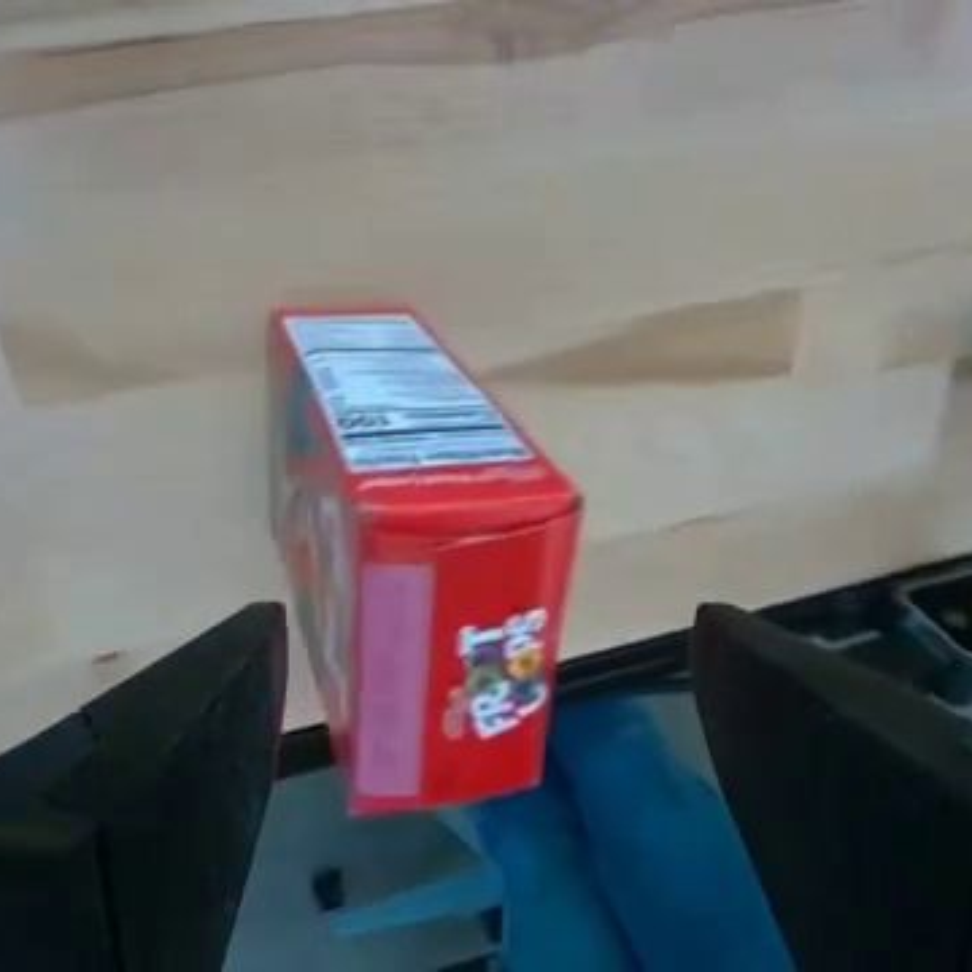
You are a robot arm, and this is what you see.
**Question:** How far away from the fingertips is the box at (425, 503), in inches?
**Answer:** Approximately 1.8 inches

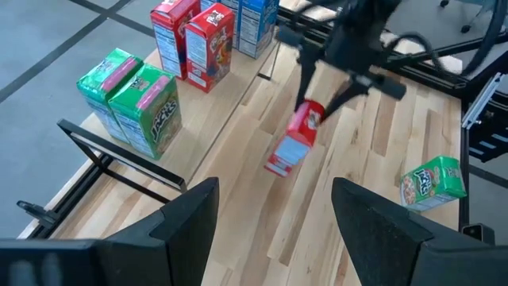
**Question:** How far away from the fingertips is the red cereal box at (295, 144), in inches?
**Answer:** Approximately 9.7 inches

